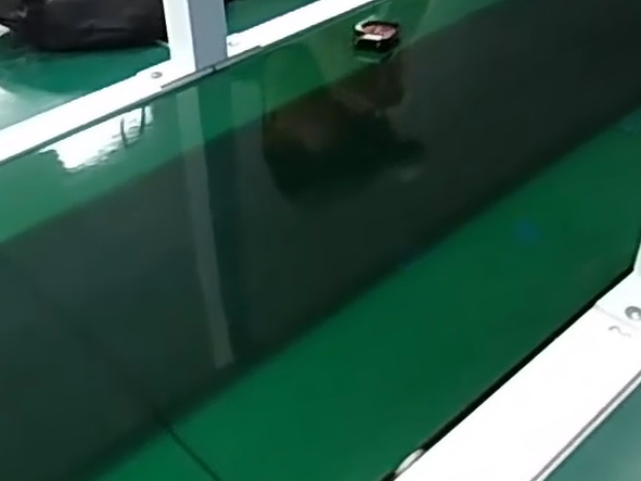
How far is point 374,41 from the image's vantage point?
2.408ft

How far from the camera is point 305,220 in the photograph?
1412 millimetres

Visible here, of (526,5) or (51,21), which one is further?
(526,5)

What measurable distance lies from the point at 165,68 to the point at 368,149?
2.306ft

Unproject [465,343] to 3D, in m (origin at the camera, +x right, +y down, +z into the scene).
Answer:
(0.080, 0.058, 0.450)

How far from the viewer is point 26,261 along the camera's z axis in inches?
19.17

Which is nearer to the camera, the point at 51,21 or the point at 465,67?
the point at 51,21

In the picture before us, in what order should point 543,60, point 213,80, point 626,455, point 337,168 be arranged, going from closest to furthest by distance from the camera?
point 626,455 < point 213,80 < point 543,60 < point 337,168

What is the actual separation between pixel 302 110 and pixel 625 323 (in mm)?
932

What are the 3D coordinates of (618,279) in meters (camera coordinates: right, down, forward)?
(0.165, 0.021, 0.458)

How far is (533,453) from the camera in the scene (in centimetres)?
37.4

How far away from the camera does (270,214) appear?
142.1 cm

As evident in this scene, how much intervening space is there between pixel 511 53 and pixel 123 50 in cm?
60.7

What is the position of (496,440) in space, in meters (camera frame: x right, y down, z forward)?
(0.085, 0.097, 0.396)

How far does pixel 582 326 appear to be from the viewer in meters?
0.43

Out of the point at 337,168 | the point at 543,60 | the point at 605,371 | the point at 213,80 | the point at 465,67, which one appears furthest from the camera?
the point at 337,168

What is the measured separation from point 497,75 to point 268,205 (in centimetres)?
46.5

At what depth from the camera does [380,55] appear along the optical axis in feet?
2.43

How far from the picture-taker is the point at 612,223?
48.0 cm

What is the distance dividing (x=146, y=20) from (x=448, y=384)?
504 mm

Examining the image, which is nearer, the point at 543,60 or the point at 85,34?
the point at 85,34

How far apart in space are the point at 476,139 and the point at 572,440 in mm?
884

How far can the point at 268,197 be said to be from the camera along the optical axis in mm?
1416
